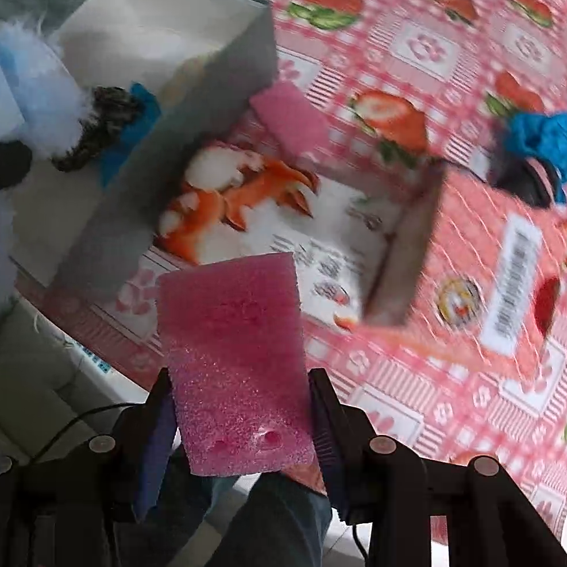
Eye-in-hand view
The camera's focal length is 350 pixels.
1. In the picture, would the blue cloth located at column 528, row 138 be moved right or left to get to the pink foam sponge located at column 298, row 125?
Left.
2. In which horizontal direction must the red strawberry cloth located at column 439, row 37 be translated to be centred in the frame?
Left.
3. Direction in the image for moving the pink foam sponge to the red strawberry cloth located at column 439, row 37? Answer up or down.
Up.
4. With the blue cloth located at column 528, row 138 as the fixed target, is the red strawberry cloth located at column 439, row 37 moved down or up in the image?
Down.
